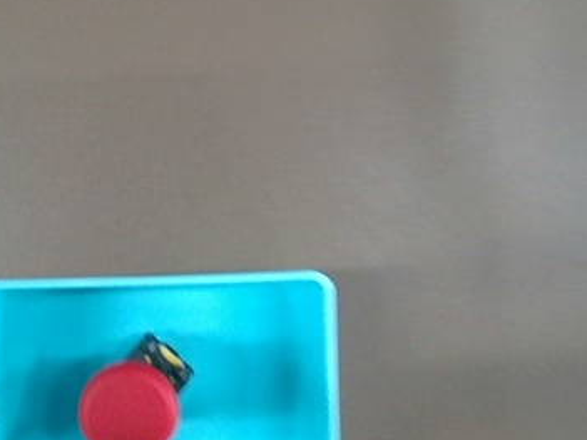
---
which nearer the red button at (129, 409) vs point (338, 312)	the red button at (129, 409)
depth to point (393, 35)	33.6 cm
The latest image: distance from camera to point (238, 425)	32.0 cm
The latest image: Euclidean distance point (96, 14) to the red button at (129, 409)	19.6 cm
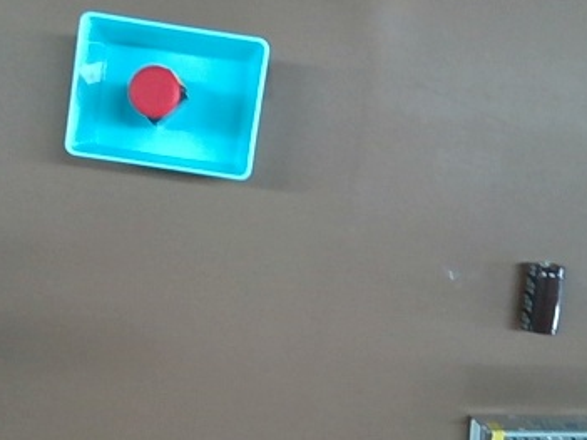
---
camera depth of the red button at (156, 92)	47.8 cm
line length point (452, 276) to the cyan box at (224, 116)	25.0 cm
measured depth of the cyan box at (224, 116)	56.2 cm
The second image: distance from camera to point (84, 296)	56.1 cm
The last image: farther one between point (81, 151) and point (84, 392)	point (84, 392)
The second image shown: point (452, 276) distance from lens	60.3 cm
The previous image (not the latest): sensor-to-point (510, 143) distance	34.1 cm
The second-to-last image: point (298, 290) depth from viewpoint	29.9 cm
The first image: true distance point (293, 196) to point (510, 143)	11.4 cm
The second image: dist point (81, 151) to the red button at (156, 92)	7.4 cm
